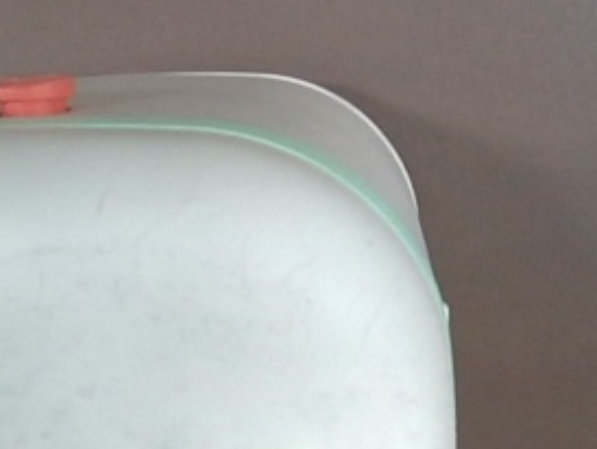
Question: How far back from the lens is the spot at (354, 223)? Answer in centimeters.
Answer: I'd estimate 15.9cm.

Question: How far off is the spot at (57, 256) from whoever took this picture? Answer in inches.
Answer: 6.3in or so.

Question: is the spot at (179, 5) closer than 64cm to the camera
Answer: Yes

